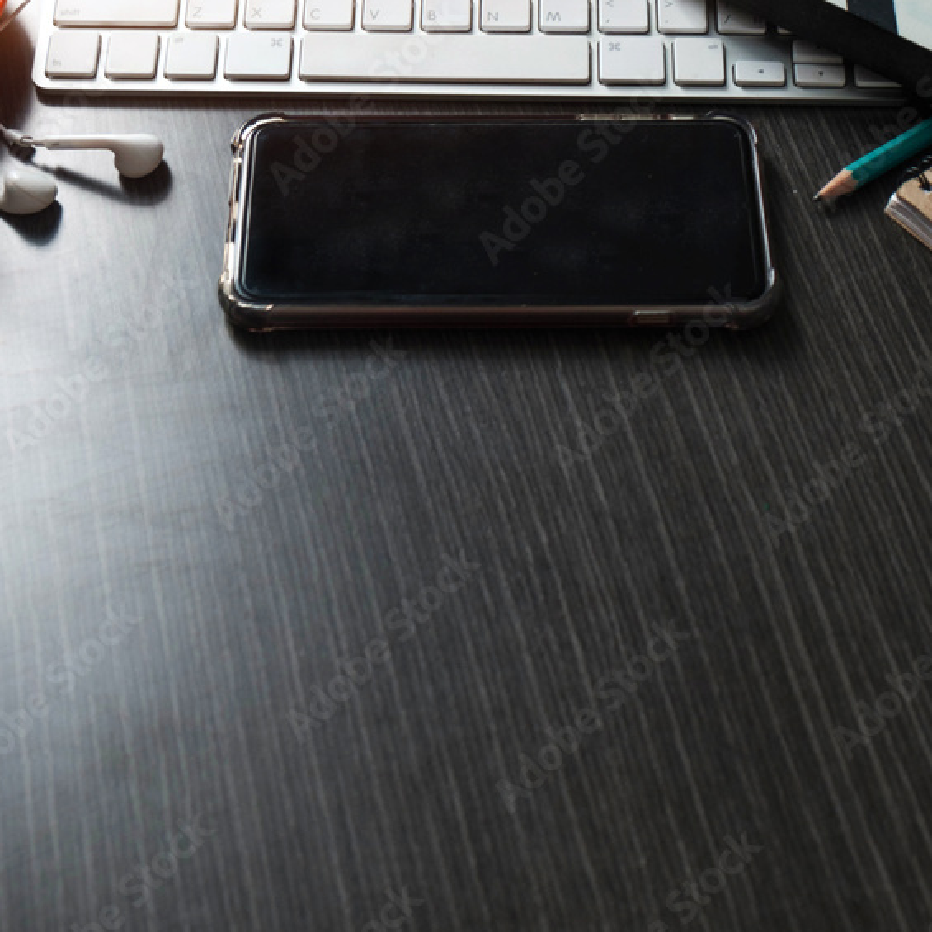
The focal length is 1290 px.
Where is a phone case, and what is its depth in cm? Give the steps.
Pixel: (482, 315)
Endpoints: (225, 251), (774, 271)
Size in the image = sqrt((774 - 225)^2 + (271 - 251)^2) = 549 px
Physical size: about 14.8 cm
Distance = focal length * physical size / size in the image = 1290 * 14.8 / 549 = 34.8 cm
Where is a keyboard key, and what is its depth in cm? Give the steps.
Pixel: (442, 60)
Endpoints: (301, 56), (588, 60)
Size in the image = sqrt((588 - 301)^2 + (60 - 56)^2) = 287 px
Physical size: about 8.5 cm
Distance = focal length * physical size / size in the image = 1290 * 8.5 / 287 = 38.2 cm
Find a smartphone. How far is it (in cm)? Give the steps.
Pixel: (497, 223)
Endpoints: (230, 223), (764, 223)
Size in the image = 764 - 230 = 534 px
Physical size: about 14.7 cm
Distance = focal length * physical size / size in the image = 1290 * 14.7 / 534 = 35.5 cm
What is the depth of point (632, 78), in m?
0.382
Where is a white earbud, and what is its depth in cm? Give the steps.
Pixel: (119, 144)
Endpoints: (4, 132), (162, 155)
Size in the image = sqrt((162 - 4)^2 + (155 - 132)^2) = 160 px
Physical size: about 4.6 cm
Distance = focal length * physical size / size in the image = 1290 * 4.6 / 160 = 37.1 cm
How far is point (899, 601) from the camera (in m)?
0.324
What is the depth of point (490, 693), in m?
0.315
